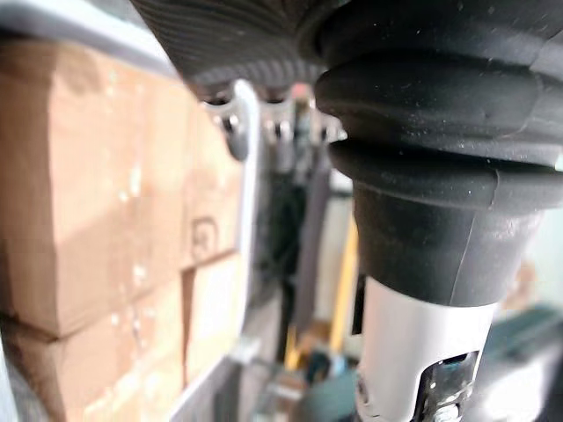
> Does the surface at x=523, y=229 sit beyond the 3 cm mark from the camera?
yes
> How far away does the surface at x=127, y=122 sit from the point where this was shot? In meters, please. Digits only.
0.273
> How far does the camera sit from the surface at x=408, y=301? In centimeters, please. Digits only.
7.2
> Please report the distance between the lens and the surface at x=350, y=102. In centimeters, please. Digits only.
6.2
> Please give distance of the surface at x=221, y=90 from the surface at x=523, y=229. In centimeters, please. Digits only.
11.3
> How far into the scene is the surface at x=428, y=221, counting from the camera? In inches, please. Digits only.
2.5
